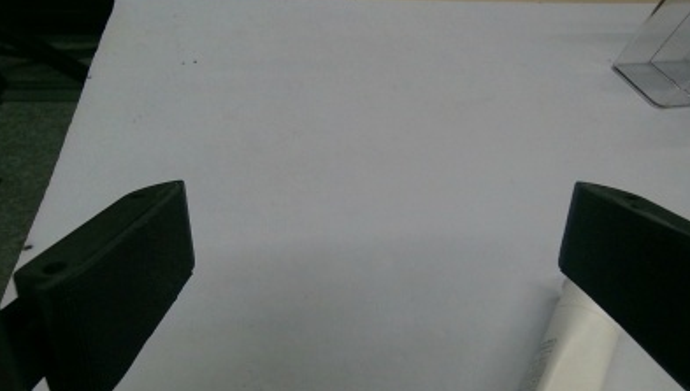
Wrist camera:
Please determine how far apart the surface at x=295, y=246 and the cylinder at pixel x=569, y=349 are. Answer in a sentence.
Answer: The distance separating the surface at x=295, y=246 and the cylinder at pixel x=569, y=349 is roughly 12.3 centimetres.
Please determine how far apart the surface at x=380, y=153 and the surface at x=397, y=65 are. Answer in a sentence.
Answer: The distance separating the surface at x=380, y=153 and the surface at x=397, y=65 is roughly 9.5 centimetres.
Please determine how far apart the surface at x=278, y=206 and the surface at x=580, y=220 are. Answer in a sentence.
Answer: The distance separating the surface at x=278, y=206 and the surface at x=580, y=220 is roughly 14.2 centimetres.
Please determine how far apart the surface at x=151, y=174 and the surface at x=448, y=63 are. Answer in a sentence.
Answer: The distance separating the surface at x=151, y=174 and the surface at x=448, y=63 is roughly 22.6 centimetres.
